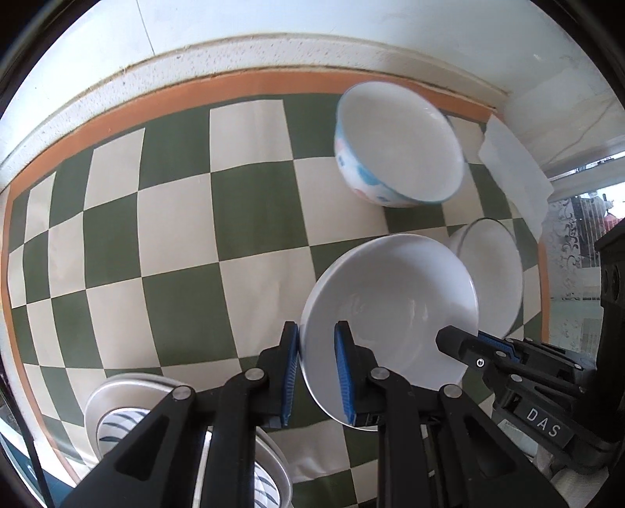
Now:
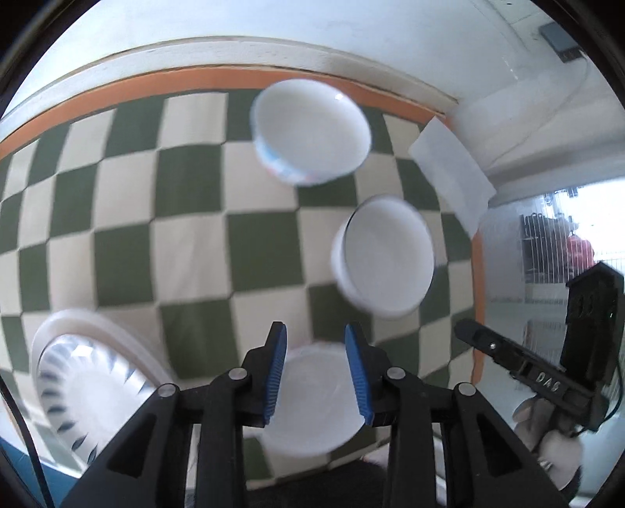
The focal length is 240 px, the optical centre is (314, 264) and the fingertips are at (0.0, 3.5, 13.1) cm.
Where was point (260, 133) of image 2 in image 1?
[346, 146]
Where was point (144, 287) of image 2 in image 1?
[218, 340]
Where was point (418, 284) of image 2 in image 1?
[512, 303]
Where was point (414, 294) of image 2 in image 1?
[508, 315]
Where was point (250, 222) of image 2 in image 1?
[340, 256]
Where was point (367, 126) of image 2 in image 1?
[455, 136]
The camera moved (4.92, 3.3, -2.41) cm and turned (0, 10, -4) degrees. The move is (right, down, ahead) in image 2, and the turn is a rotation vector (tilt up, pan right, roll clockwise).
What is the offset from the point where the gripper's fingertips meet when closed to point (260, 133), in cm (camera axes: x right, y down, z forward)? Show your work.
In image 1: (346, 146)
Lens distortion: too large to triangulate
Depth ≈ 17.1 cm
Right of the camera ≈ -4.3 cm
Down from the camera ≈ -10.7 cm
Offset = (right, down, depth) - fingertips = (-4.3, -10.7, 17.1) - (0.0, 3.5, 13.1) = (-4.3, -14.2, 4.0) cm
Between the fingers? no
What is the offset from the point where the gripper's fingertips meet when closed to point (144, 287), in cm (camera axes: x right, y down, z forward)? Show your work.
In image 1: (218, 340)
Lens distortion: noticeable, but triangulation still works here
Corrected for the turn = (218, 340) rotated by (0, -10, 4) degrees = (159, 338)
Parallax in y = 338 - 287 = 51 px
Pixels from centre = 338 - 264 = 74 px
Depth = (focal length × move down - pixels from centre × move ahead) / parallax = (240 × 3.3 - 74 × (-2.41)) / 51 = (792 - (-178.34)) / 51 = 970.34 / 51 = 19.0 cm
Right of the camera ≈ -16.5 cm
Down from the camera ≈ 2.2 cm
Offset = (right, down, depth) - fingertips = (-16.5, 2.2, 19.0) - (0.0, 3.5, 13.1) = (-16.5, -1.3, 5.9) cm
Between the fingers? no
